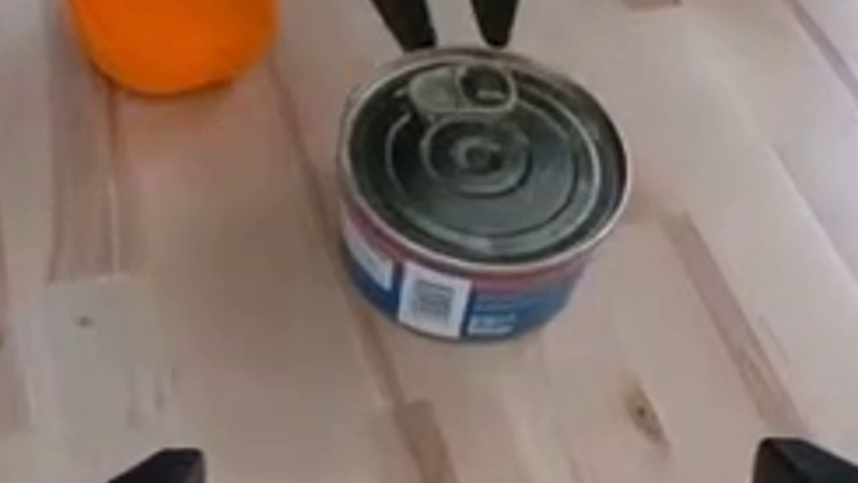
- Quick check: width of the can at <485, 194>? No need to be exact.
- 8 centimetres.
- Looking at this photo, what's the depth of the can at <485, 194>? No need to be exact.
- 32 centimetres.
